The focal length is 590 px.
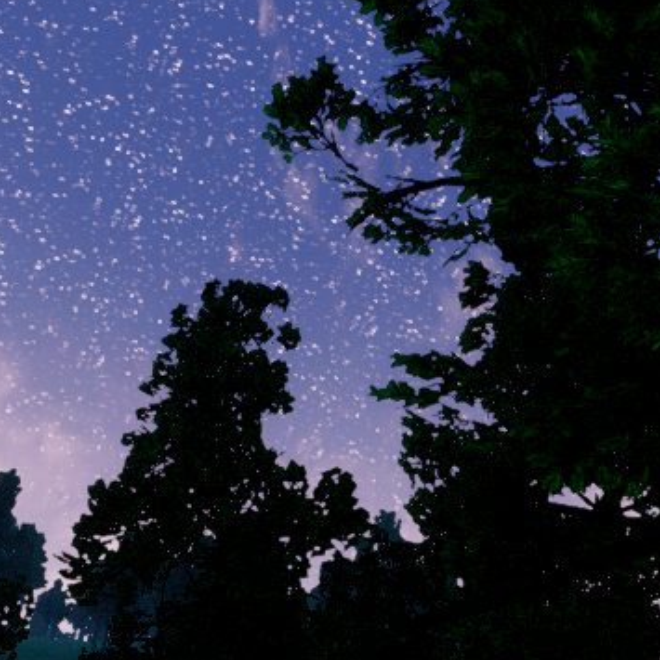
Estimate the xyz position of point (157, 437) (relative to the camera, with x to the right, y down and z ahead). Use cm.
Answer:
(-1163, 732, 3787)

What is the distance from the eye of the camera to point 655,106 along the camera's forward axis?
3826mm

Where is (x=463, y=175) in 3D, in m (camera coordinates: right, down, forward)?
(1.70, -1.97, 8.57)

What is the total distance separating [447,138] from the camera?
8.13 m

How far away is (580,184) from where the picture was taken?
857cm

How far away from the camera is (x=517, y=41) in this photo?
5.30 m

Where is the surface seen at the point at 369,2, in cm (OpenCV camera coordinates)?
(55, -545, 1115)

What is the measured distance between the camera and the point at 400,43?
38.5 feet

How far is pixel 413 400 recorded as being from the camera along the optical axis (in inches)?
263

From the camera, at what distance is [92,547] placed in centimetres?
3161

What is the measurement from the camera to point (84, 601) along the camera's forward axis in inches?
1315

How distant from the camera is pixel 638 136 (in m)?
4.07

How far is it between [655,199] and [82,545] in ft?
113
